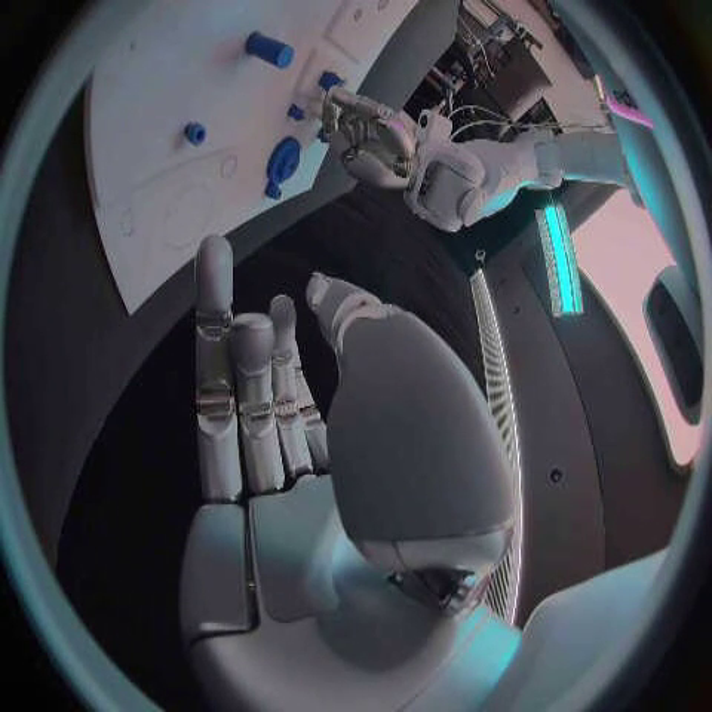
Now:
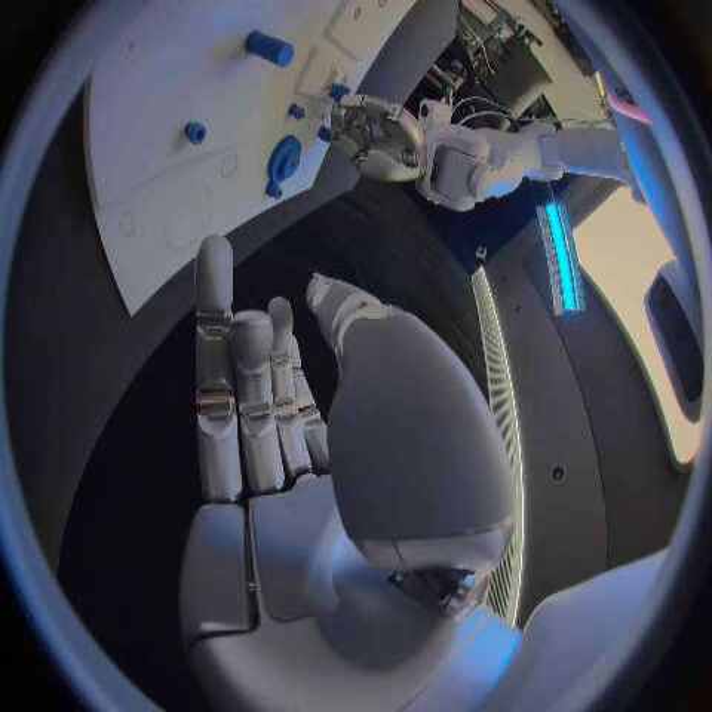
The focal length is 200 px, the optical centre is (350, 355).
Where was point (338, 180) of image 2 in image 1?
[338, 181]
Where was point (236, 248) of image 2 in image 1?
[236, 248]
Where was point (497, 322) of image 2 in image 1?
[496, 324]
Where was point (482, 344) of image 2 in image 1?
[481, 346]
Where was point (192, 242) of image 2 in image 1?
[191, 241]
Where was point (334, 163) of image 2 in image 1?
[333, 165]
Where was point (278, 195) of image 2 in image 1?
[277, 195]
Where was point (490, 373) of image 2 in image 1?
[488, 375]
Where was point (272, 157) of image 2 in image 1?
[271, 158]
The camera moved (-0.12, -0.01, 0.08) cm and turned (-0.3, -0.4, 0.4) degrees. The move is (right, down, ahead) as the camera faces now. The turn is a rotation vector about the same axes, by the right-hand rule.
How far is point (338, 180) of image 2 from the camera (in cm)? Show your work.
Match in image 1: (338, 181)
Lens distortion: too large to triangulate
Depth by eye ≈ 53.2 cm
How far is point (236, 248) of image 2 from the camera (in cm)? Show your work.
Match in image 1: (236, 248)
Lens distortion: too large to triangulate
Depth by eye ≈ 28.6 cm
